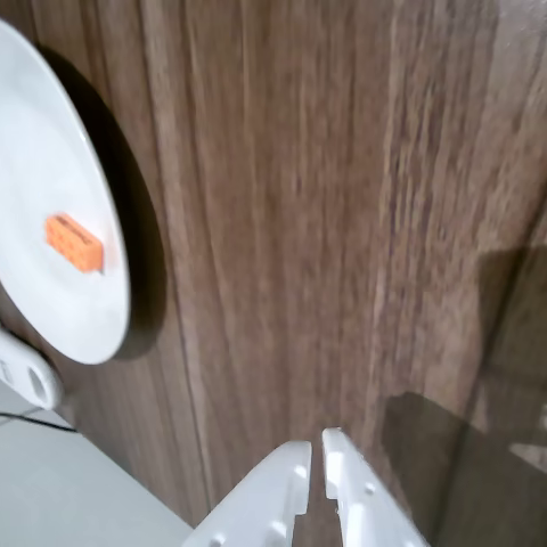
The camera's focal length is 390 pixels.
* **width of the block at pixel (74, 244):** 20 mm
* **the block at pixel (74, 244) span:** 42 mm
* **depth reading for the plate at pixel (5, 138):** 247 mm
